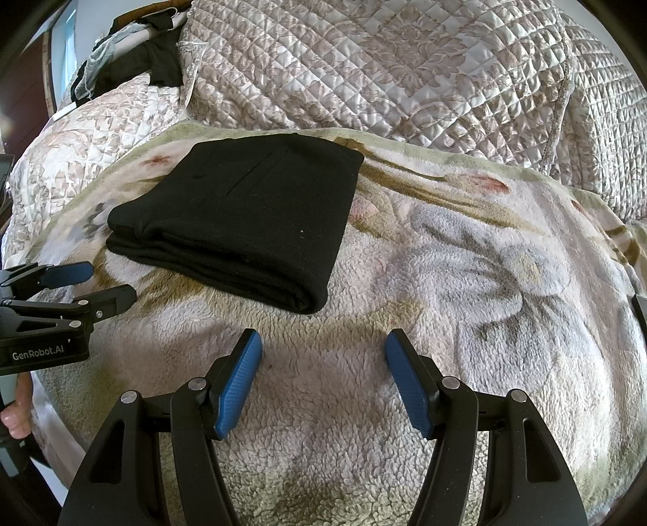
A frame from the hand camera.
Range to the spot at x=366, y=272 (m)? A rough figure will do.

Around 0.15 m.

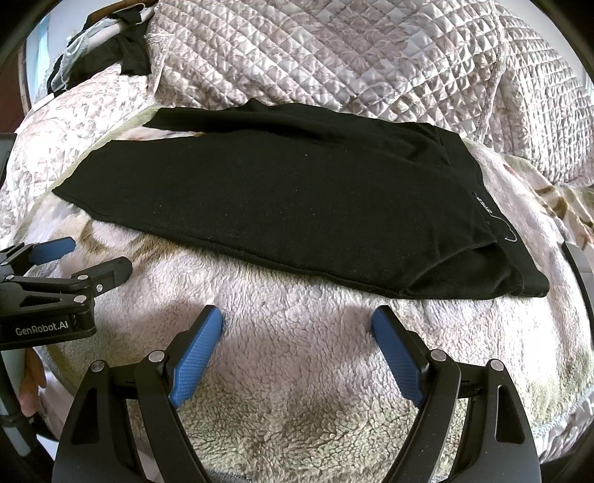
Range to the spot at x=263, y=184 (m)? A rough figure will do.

Around 0.18 m.

